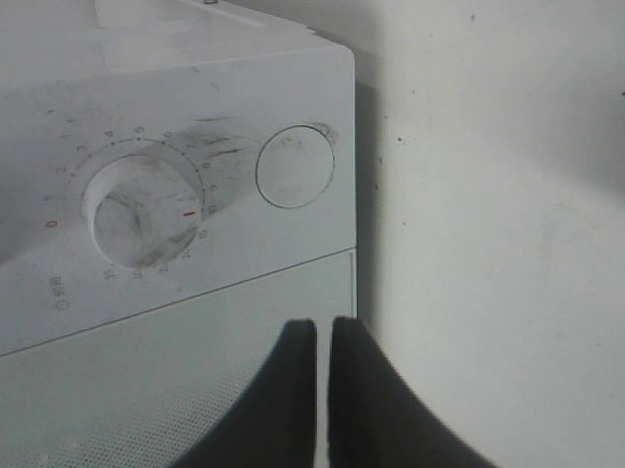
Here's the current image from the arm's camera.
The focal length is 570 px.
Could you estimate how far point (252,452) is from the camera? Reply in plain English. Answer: The camera is separated from point (252,452) by 3in.
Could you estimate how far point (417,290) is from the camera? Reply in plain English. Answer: The camera is separated from point (417,290) by 10in.
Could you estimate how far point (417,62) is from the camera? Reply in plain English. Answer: The camera is separated from point (417,62) by 9in.
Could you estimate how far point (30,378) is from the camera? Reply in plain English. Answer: The camera is separated from point (30,378) by 9in.
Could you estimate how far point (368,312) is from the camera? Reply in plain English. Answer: The camera is separated from point (368,312) by 12in.
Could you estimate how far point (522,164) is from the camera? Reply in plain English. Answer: The camera is separated from point (522,164) by 7in.
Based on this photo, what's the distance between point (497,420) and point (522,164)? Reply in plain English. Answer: distance from point (497,420) to point (522,164) is roughly 4in
